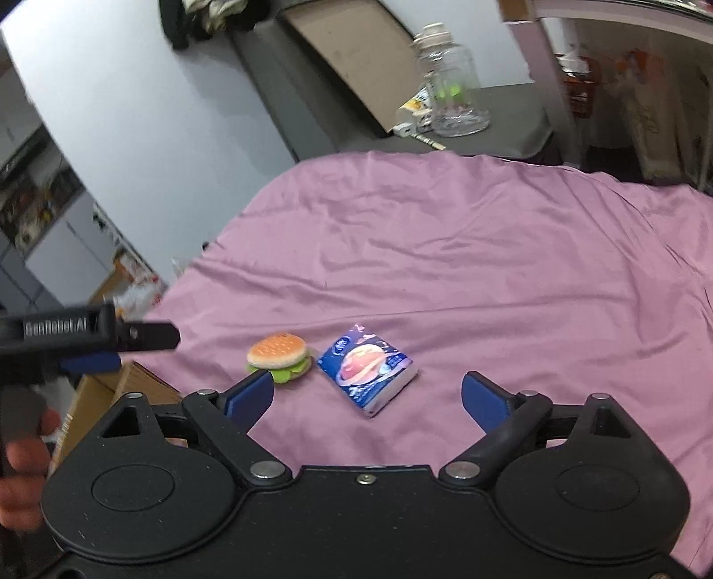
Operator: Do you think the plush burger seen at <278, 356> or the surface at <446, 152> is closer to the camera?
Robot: The plush burger seen at <278, 356>, it seems.
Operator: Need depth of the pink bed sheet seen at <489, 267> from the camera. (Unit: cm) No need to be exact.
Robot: Maybe 29 cm.
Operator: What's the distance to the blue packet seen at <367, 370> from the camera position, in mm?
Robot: The depth is 242 mm.
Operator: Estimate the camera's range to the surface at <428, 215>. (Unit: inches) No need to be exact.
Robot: Approximately 15 in.
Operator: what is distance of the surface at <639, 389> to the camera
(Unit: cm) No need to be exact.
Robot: The surface at <639, 389> sits about 17 cm away.
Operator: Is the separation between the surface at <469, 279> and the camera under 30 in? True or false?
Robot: True.
